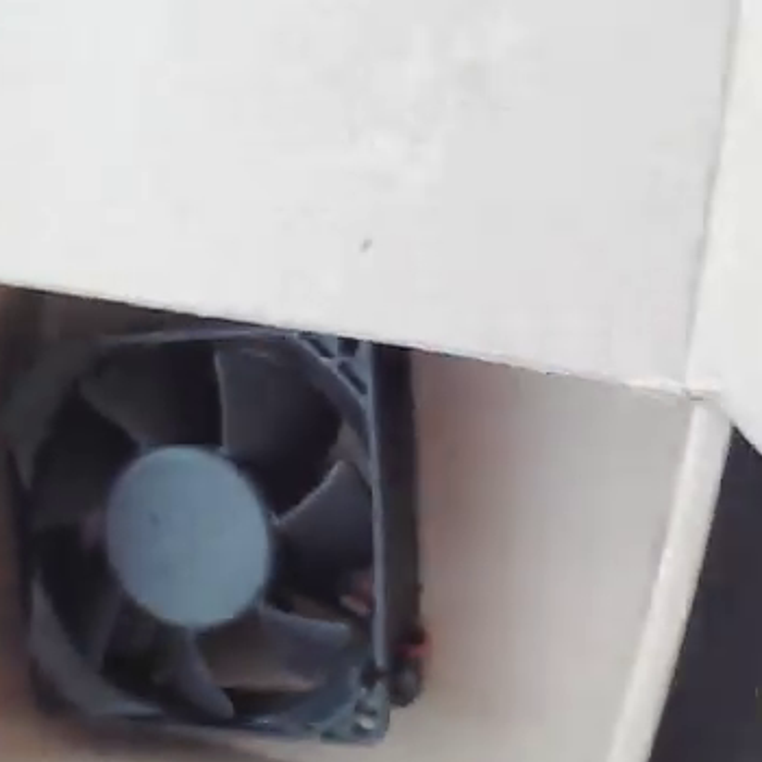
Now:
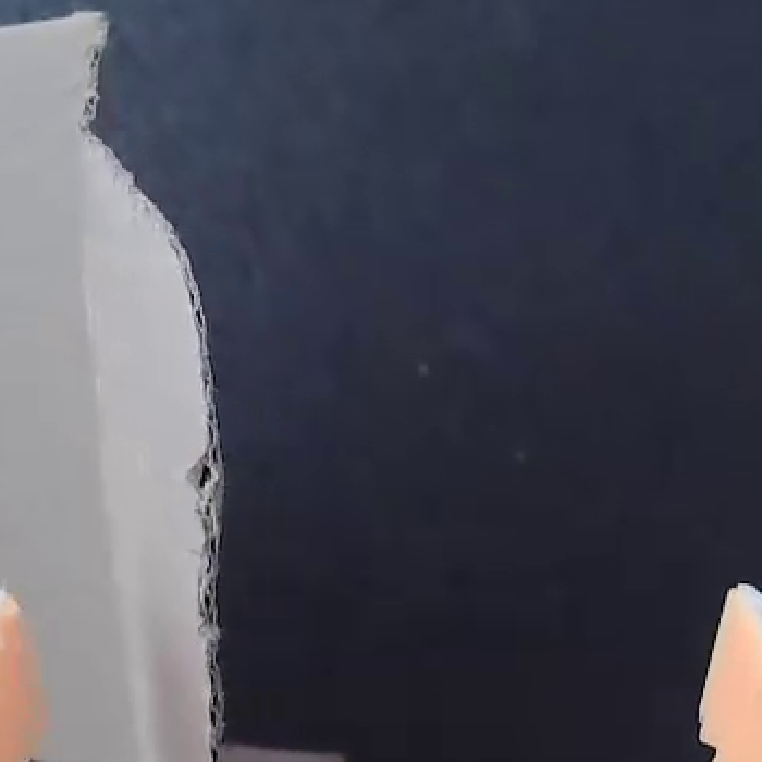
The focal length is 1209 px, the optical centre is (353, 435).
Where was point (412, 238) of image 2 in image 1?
out of view
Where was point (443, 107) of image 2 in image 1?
out of view
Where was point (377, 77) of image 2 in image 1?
out of view
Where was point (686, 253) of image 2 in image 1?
out of view
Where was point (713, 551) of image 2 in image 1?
out of view
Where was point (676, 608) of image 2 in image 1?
out of view
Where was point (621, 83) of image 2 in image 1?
out of view
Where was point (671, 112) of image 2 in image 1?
out of view
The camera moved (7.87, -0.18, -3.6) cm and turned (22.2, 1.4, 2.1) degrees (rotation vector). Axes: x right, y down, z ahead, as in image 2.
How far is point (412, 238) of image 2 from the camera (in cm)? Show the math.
Match in image 1: out of view, so can't triangulate
Depth: about 30.8 cm
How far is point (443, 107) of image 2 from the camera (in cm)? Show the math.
Match in image 1: out of view, so can't triangulate
Depth: about 31.5 cm
